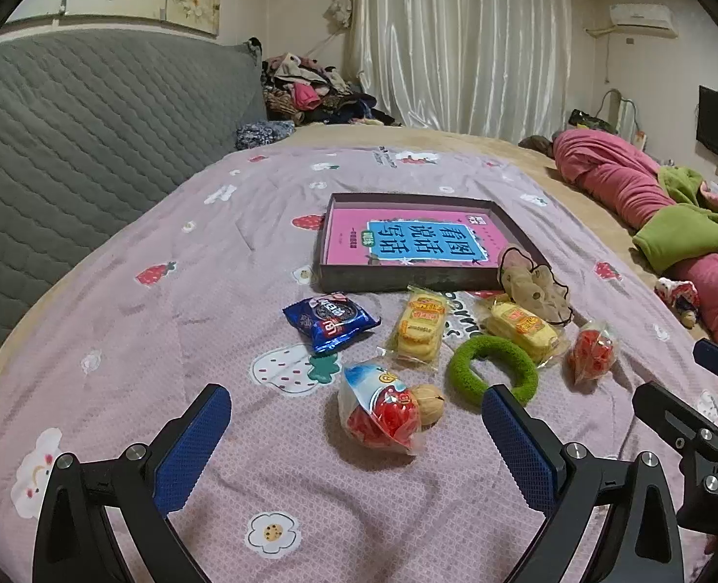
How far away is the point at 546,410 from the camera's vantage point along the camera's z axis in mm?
206

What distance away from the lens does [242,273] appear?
0.361m

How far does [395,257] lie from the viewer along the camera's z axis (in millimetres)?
405

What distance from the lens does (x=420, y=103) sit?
2.186m

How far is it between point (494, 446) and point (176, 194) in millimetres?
750

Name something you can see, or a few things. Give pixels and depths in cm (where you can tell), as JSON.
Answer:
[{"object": "beige scrunchie", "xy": [534, 283]}, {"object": "green ring scrunchie", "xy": [493, 370]}, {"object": "pink book", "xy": [413, 241], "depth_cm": 43.8}, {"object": "blue snack packet", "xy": [330, 324], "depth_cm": 27.0}, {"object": "shallow dark box", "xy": [403, 278], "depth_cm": 34.8}, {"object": "walnut", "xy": [430, 404], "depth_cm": 20.6}]

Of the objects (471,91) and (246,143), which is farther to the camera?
(471,91)

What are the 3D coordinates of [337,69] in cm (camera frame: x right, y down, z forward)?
(-19.3, -196.4, 212.6)

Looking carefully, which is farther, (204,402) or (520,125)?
(520,125)

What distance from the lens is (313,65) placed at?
1.702 m

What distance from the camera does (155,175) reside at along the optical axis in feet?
2.095

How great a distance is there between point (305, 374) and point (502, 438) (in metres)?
0.185

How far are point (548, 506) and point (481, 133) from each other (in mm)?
3014

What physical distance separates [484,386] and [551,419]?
2.83 inches

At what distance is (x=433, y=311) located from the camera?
0.922 ft

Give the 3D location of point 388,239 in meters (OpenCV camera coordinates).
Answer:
(0.044, -0.077, 0.443)

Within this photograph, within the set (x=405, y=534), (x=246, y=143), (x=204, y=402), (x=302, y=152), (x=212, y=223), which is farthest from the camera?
(x=246, y=143)

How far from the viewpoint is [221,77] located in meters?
0.959
